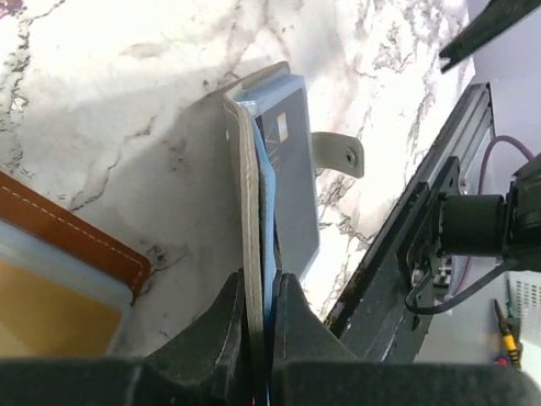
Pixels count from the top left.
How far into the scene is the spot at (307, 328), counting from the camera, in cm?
9.2 centimetres.
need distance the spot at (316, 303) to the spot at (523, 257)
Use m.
That's roughly 0.214 metres.
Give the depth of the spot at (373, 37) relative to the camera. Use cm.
Roughly 33.0 centimetres.
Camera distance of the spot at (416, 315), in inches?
Maybe 15.5 inches.
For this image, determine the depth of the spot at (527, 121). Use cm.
63.2 centimetres from the camera.
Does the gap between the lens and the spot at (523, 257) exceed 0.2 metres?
Yes
